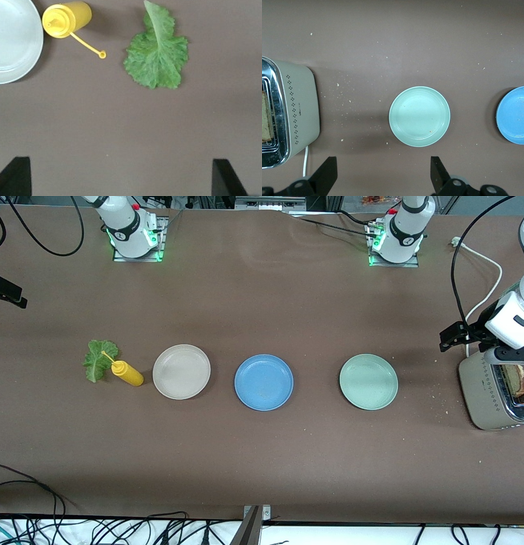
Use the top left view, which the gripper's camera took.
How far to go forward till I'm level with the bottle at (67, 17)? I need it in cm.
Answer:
About 27.1 centimetres.
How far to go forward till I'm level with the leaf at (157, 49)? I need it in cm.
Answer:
About 40.1 centimetres.
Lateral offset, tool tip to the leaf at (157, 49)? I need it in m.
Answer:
Right: 0.038 metres.
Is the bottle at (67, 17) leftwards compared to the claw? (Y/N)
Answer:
Y.
